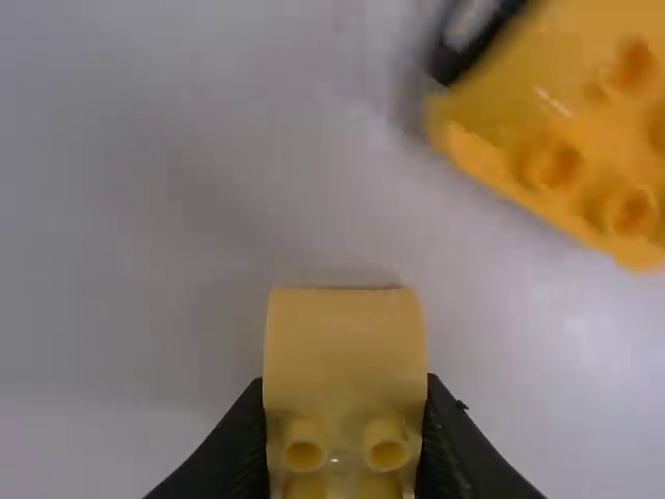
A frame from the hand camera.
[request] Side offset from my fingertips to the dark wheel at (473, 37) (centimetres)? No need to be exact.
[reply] Right: 2 cm.
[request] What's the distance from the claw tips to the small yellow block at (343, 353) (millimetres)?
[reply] 26 mm.
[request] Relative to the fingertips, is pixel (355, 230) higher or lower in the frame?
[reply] Higher.
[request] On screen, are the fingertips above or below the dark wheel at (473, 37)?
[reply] Below.
